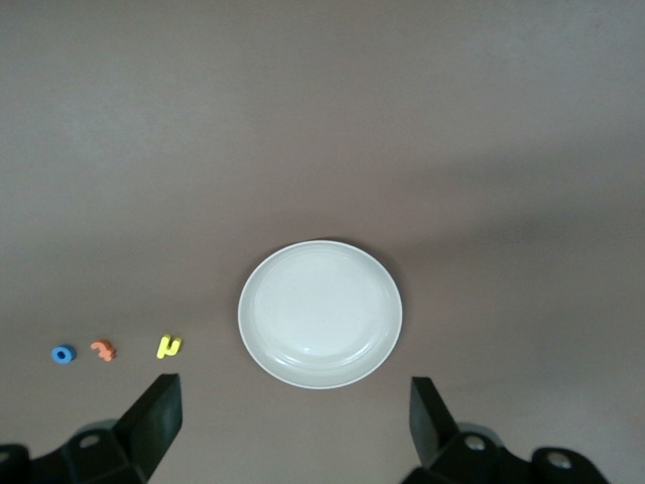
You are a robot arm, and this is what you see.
<question>what is distance between the spot at (586,59) and the beige plate at pixel (319,315)
Tell me briefly.</question>
<answer>Best guess: 41.4 centimetres.</answer>
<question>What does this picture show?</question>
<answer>A round white plate and a few small colourful pieces rest on a plain grey-brown surface, with black gripper fingers at the bottom edge.</answer>
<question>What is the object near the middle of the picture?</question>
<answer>A round white plate</answer>
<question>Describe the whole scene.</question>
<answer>The camera looks down on a smooth, mostly empty grey-brown surface with a white plate near the middle. To the left are three small pieces in blue, orange and yellow. Two black gripper fingers reach in from the bottom corners.</answer>
<question>For this image, determine the depth of the beige plate at pixel (319,315). Answer in a sentence.</question>
<answer>That's 49.4 centimetres.</answer>
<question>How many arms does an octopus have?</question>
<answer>An octopus has eight arms.</answer>
